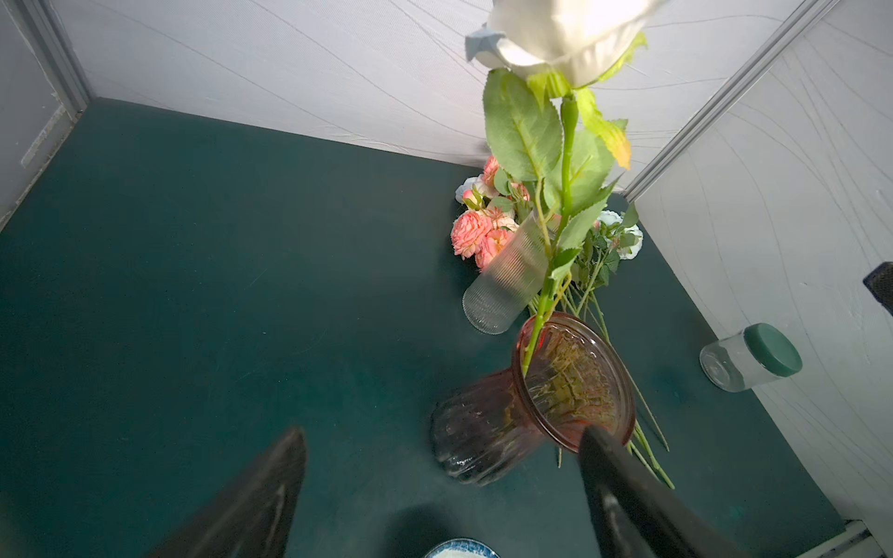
- What's the grasp width for the coral bloom located at (472, 225)?
- The coral bloom located at (472, 225) has a width of 5.4 centimeters.
- Does the vase located at (494, 421) or the coral bloom located at (472, 225) sit farther from the camera?
- Out of the vase located at (494, 421) and the coral bloom located at (472, 225), the one further from the camera is the coral bloom.
